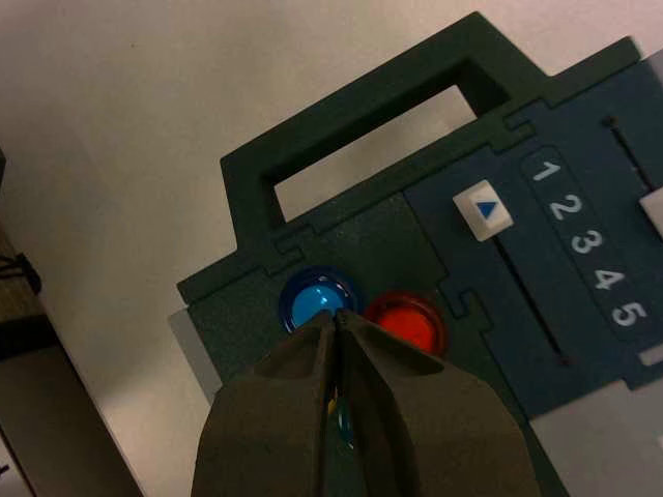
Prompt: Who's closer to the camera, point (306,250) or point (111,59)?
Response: point (306,250)

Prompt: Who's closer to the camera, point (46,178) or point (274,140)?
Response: point (274,140)

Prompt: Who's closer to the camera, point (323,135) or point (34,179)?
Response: point (323,135)

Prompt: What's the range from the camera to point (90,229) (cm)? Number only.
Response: 29.6

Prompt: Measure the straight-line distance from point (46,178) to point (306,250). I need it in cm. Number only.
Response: 23.5

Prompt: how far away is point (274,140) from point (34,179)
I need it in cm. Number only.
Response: 22.1

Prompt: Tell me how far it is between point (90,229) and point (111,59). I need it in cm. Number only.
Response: 12.0

